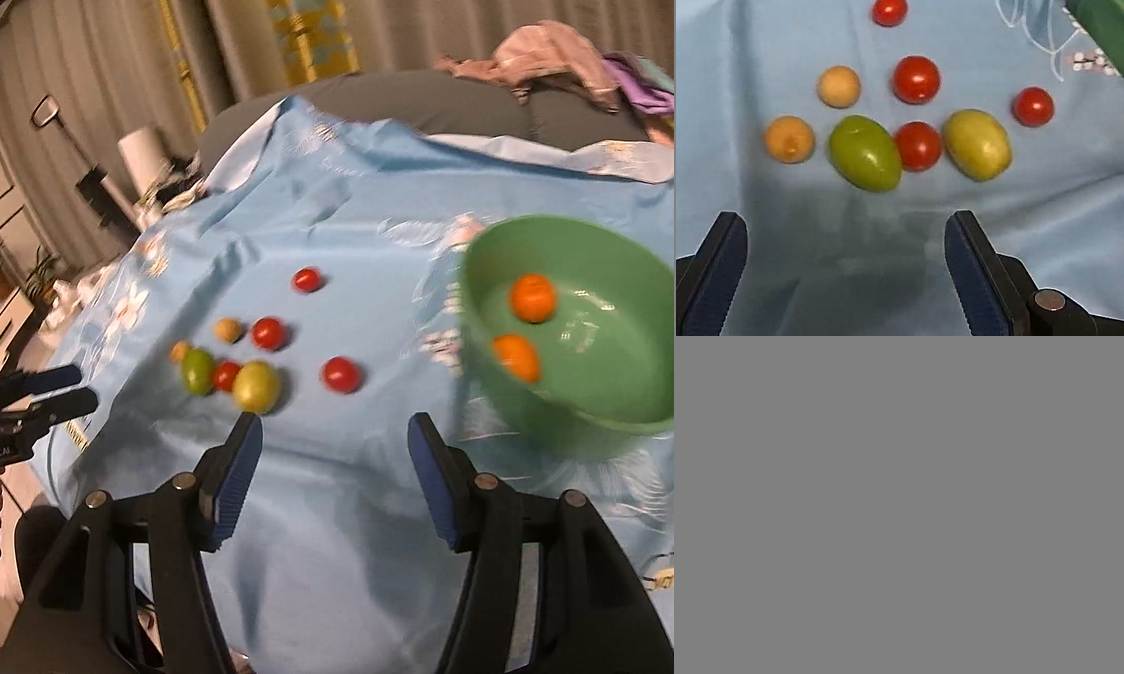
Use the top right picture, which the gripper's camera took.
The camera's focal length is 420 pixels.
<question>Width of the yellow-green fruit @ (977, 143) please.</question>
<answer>4.4 centimetres</answer>
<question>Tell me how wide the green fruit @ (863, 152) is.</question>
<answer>4.4 centimetres</answer>
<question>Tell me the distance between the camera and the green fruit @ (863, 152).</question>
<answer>20.8 centimetres</answer>
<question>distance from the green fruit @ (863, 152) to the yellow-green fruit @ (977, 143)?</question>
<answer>6.3 centimetres</answer>
